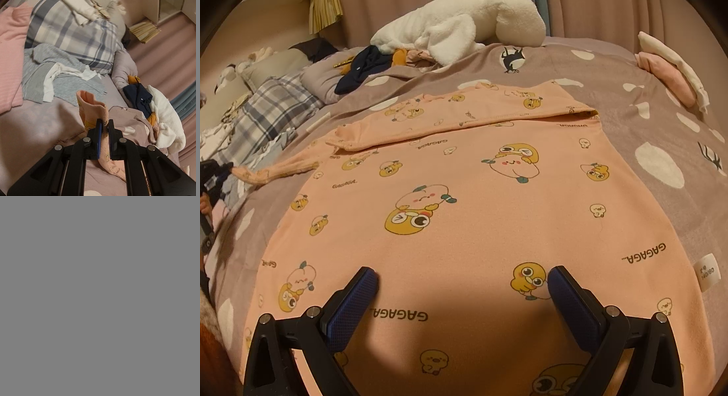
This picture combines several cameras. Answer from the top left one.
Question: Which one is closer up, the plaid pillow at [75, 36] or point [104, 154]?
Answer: point [104, 154]

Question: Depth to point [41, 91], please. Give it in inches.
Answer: roughly 6.4 in

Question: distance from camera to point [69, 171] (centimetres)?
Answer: roughly 4.1 cm

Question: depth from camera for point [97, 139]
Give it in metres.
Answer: roughly 0.076 m

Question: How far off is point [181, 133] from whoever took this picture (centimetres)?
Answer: roughly 42.9 cm

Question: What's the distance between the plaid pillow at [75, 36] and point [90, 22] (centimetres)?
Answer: roughly 9.7 cm

